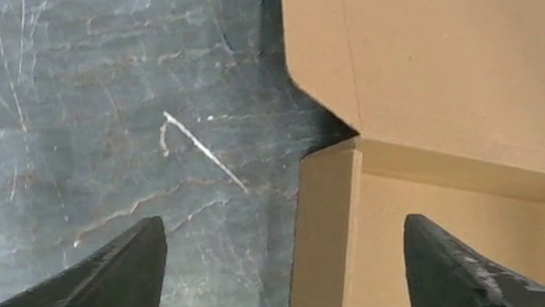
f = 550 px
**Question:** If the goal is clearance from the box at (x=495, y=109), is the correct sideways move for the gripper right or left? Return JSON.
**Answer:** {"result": "left"}

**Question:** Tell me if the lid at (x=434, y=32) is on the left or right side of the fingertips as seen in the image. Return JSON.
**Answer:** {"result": "right"}

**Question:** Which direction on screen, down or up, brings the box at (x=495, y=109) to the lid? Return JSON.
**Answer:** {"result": "up"}

